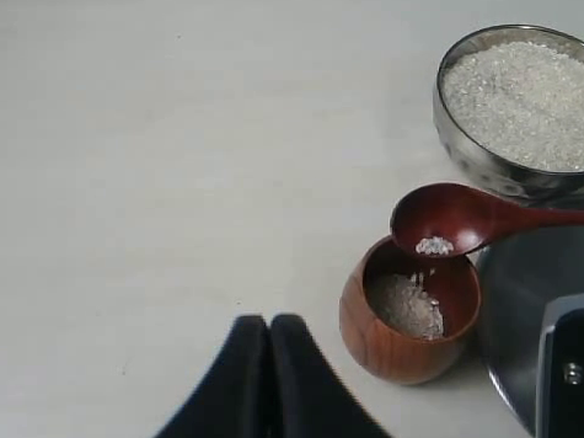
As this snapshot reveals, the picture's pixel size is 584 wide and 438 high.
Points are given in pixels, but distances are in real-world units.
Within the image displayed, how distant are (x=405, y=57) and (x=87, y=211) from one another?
30.1 centimetres

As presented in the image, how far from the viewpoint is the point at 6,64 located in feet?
1.64

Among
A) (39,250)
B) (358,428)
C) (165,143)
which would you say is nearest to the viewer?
(358,428)

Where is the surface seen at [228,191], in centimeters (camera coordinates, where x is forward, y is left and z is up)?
(44.9, 4.8, 2.1)

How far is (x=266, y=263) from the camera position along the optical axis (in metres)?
0.42

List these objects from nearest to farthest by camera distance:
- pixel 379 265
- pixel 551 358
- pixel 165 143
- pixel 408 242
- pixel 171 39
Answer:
pixel 551 358 → pixel 408 242 → pixel 379 265 → pixel 165 143 → pixel 171 39

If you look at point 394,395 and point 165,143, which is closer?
point 394,395

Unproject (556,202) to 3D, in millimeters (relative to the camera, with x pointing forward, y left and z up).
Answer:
(440, -186, 12)

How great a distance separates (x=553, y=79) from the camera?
0.46 metres

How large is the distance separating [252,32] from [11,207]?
0.839 feet

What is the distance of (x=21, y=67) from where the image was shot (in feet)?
1.64

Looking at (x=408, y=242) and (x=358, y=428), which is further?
(x=408, y=242)

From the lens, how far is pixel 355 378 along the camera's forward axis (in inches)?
15.06

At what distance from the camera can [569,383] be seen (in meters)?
0.26

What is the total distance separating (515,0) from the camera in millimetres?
585

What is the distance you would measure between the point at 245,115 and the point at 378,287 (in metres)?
0.19

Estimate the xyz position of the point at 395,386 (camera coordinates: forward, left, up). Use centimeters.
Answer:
(38.2, -6.3, -10.3)

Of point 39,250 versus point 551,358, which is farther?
point 39,250

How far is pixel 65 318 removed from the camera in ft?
1.28

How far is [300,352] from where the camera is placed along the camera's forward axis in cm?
9.9

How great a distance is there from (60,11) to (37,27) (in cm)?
2.8

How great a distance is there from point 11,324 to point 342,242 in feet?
0.74

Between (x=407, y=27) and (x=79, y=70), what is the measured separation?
11.59 inches
